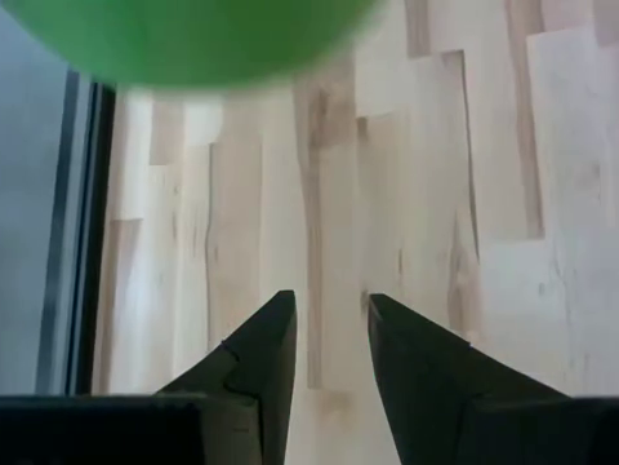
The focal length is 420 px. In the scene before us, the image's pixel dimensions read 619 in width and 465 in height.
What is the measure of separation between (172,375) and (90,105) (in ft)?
0.986

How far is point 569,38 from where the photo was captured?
0.311 m

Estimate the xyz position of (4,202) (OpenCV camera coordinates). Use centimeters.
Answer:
(-142.1, -14.1, 187.5)

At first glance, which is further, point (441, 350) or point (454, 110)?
point (454, 110)

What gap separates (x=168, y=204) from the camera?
1.343 ft

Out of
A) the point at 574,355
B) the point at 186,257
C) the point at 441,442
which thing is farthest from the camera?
the point at 186,257

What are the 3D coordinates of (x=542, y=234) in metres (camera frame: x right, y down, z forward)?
(0.161, 0.001, 0.295)

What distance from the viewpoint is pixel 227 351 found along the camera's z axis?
0.072 metres

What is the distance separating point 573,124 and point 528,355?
16.4 cm

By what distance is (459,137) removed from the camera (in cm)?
32.5

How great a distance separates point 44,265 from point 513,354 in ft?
6.228

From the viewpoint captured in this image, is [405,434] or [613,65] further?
[613,65]

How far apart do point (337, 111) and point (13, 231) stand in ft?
6.538

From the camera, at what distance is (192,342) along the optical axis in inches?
14.74

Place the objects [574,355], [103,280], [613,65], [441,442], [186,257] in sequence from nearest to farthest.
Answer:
[441,442] → [574,355] → [613,65] → [186,257] → [103,280]

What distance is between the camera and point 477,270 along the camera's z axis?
1.000ft

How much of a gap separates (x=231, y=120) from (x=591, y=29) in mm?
296

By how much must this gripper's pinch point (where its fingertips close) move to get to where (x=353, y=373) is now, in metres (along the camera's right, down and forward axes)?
(0.028, 0.089, 0.212)

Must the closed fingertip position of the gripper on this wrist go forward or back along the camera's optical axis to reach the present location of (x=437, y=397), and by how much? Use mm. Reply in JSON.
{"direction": "back", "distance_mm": 43}

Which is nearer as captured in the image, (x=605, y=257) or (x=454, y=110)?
(x=605, y=257)

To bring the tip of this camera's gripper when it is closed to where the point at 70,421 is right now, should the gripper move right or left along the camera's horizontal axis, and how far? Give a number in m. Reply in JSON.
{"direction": "left", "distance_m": 0.026}

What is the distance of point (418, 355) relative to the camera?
73 millimetres

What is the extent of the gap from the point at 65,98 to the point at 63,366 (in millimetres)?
1832

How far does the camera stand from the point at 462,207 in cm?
31.6

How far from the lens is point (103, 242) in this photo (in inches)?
16.93

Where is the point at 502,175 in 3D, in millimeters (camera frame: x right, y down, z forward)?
(141, -42, 310)

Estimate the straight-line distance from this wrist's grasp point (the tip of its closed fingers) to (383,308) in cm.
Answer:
1.7
